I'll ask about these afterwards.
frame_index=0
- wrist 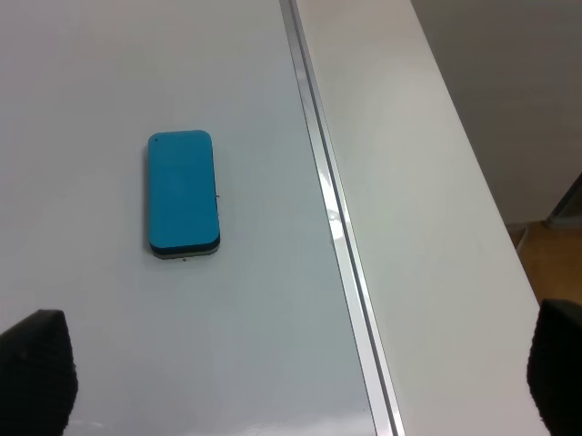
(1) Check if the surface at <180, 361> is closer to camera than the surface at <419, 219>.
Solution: Yes.
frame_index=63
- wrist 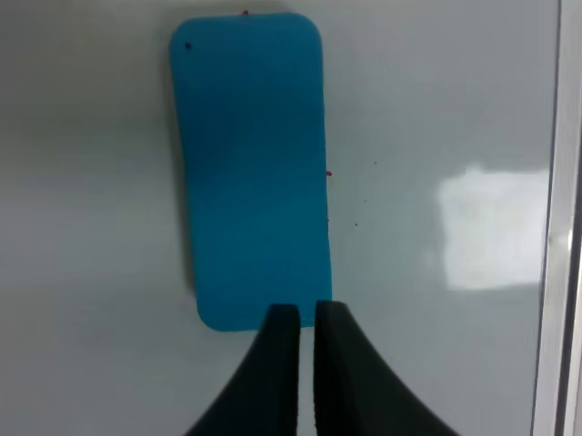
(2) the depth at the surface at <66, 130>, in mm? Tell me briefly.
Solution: 199 mm from the camera.
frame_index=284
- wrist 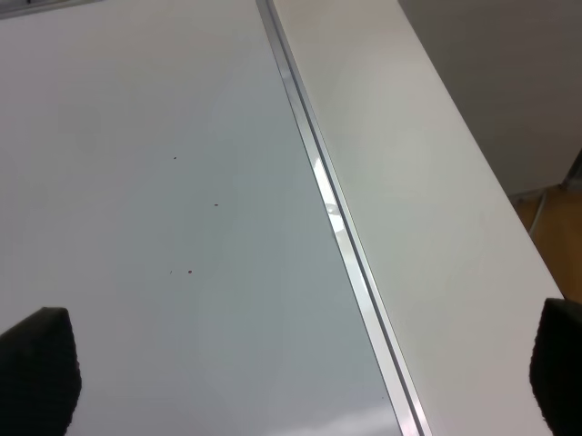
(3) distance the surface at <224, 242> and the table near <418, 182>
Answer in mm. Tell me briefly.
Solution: About 170 mm, straight-line.
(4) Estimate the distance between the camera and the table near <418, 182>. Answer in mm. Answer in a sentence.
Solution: It's roughly 466 mm from the lens.
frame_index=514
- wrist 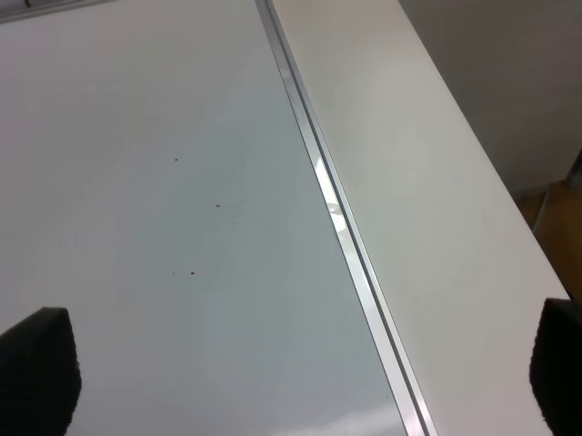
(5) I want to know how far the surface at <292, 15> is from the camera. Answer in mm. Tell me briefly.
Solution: Approximately 615 mm.
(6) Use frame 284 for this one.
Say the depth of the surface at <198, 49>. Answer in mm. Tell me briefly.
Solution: Estimated at 578 mm.
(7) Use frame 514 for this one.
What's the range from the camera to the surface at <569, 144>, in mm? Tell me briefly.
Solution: About 1153 mm from the camera.
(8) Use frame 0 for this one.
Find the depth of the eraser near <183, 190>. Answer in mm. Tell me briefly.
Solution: Depth: 428 mm.
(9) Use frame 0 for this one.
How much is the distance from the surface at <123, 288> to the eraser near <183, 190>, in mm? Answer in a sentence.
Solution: It comes to 88 mm.
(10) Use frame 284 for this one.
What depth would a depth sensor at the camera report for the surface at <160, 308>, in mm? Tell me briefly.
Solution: 394 mm or so.
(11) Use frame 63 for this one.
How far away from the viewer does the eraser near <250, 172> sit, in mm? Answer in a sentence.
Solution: I'd estimate 194 mm.
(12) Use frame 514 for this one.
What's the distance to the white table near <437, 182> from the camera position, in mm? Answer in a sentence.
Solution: I'd estimate 463 mm.
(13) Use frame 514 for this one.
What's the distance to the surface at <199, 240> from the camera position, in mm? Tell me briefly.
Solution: Roughly 431 mm.
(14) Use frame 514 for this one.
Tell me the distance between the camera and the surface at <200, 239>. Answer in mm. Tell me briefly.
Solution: Estimated at 432 mm.
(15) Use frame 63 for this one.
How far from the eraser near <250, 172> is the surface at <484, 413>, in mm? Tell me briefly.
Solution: Roughly 137 mm.
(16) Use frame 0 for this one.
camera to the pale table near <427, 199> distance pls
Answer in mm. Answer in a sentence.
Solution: I'd estimate 469 mm.
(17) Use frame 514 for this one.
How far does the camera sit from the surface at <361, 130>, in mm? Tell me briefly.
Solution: Estimated at 503 mm.
